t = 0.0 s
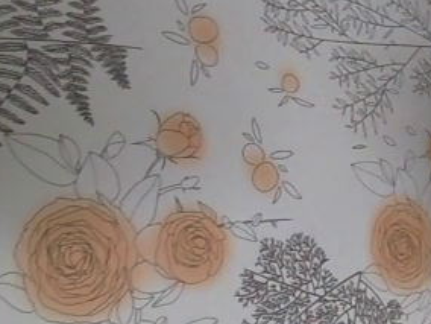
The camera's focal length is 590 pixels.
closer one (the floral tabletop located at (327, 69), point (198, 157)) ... point (198, 157)
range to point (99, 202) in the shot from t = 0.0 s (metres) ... 0.20
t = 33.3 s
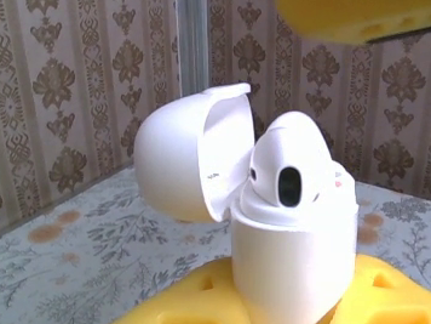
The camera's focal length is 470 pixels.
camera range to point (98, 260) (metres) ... 0.60
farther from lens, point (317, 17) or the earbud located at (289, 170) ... point (317, 17)
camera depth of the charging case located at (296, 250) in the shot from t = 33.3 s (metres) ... 0.07
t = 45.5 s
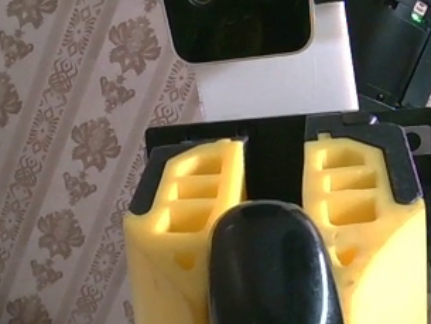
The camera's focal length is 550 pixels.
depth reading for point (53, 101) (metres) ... 0.72
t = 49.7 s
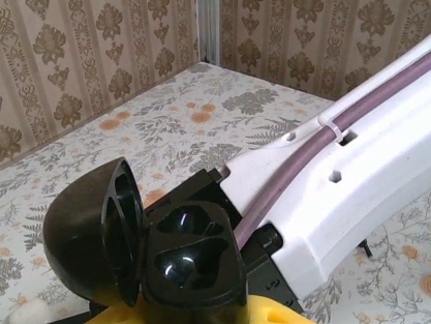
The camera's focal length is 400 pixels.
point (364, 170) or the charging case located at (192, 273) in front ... charging case located at (192, 273)
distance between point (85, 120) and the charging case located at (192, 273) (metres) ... 0.81
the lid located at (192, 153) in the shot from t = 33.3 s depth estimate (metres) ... 0.07
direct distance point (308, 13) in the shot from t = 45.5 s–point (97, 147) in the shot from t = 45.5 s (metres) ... 0.60
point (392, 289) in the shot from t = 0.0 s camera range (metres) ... 0.25
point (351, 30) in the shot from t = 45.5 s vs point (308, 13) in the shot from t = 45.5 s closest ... point (308, 13) in the shot from t = 45.5 s
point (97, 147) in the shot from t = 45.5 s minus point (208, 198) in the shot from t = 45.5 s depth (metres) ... 0.60
